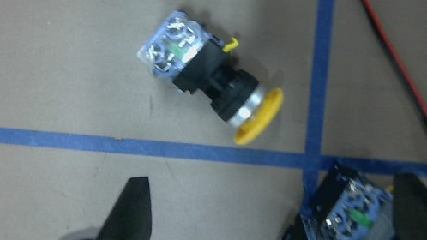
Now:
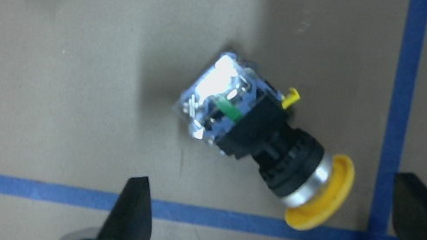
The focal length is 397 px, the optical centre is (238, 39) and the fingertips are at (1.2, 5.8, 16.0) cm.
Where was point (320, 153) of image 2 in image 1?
[255, 84]
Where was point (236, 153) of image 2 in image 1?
[189, 88]
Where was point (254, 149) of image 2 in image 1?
[203, 84]
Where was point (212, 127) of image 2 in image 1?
[168, 69]
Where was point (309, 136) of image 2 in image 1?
[247, 74]
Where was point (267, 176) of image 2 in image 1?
[215, 105]
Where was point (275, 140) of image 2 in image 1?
[218, 76]
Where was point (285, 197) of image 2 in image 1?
[229, 119]
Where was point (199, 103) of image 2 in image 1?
[157, 51]
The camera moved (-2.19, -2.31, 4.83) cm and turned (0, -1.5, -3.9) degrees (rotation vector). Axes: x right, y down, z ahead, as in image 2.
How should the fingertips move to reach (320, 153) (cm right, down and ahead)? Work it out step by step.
Same point in image 1: (255, 84)
Lens distortion: small
Without the rotation = (255, 84) rotated by (0, 1.5, 3.9) degrees = (262, 85)
Parallax in y = 85 - 153 = -68 px
Pixels from centre = 85 - 39 = 46 px
Depth = (focal length × move down - pixels from centre × move ahead) / parallax = (397 × (-2.31) - 46 × 4.83) / (-68) = (-917.07 - 222.18) / (-68) = -1139.25 / (-68) = 16.8 cm
Right of the camera = (x - centre x) × depth / focal length = (320 - 238) × 16.8 / 397 = 3.5 cm
Down from the camera = (y - centre y) × depth / focal length = (153 - 39) × 16.8 / 397 = 4.8 cm
From the fingertips = (right, down, depth) - fingertips = (3.5, 4.8, 16.8) - (1.2, 5.8, 16.0) = (2.3, -1.0, 0.8) cm
Between the fingers? maybe
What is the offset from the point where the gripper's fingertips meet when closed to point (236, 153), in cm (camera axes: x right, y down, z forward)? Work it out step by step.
Same point in image 1: (189, 88)
Lens distortion: small
Without the rotation = (189, 88) rotated by (0, 1.5, 3.9) degrees = (196, 85)
Parallax in y = 85 - 153 = -68 px
Pixels from centre = 85 - 39 = 46 px
Depth = (focal length × move down - pixels from centre × move ahead) / parallax = (397 × (-2.31) - 46 × 4.83) / (-68) = (-917.07 - 222.18) / (-68) = -1139.25 / (-68) = 16.8 cm
Right of the camera = (x - centre x) × depth / focal length = (236 - 238) × 16.8 / 397 = -0.1 cm
Down from the camera = (y - centre y) × depth / focal length = (153 - 39) × 16.8 / 397 = 4.8 cm
From the fingertips = (right, down, depth) - fingertips = (-0.1, 4.8, 16.8) - (1.2, 5.8, 16.0) = (-1.3, -1.0, 0.8) cm
Between the fingers? maybe
